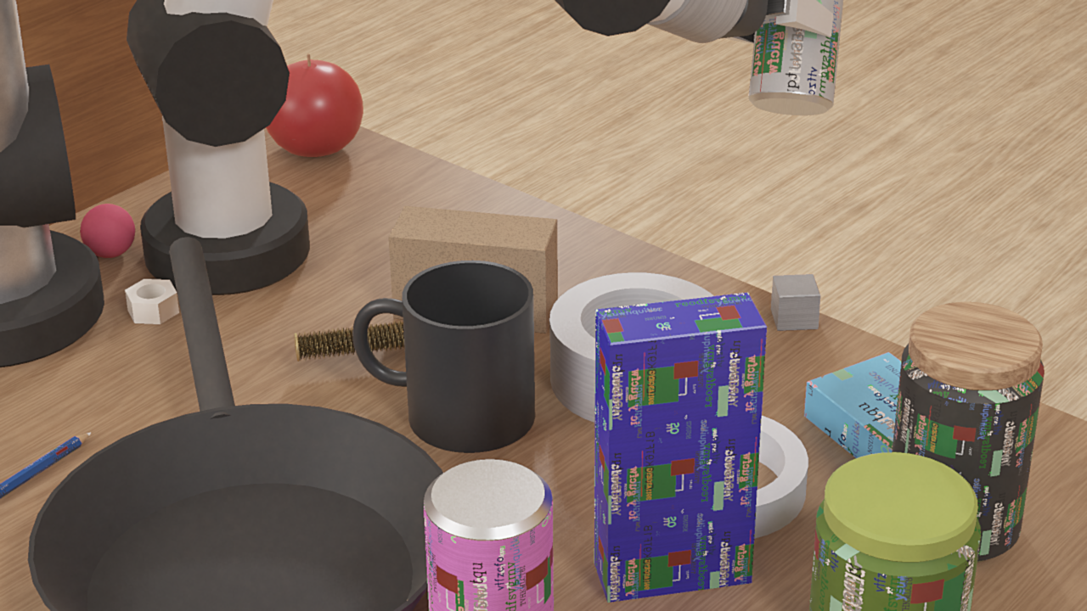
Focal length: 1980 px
From where the picture was taken, the ball at (108, 230) is about 4.7 feet away.
Between the cube at (795, 302) and the box at (677, 445), the one lying at greater depth is the cube.
The distance from the camera to the mug at (459, 365) is 4.0 feet.
Out of the point at (239, 249) and the point at (940, 127), the one further from the camera is the point at (940, 127).
The Euclidean distance from the box at (677, 445) to the point at (940, 127) measures 7.5 feet.
In this image, the depth of the point at (1062, 283) is roughly 9.3 feet.
The range from the camera to the point at (728, 47) is 11.6 feet.
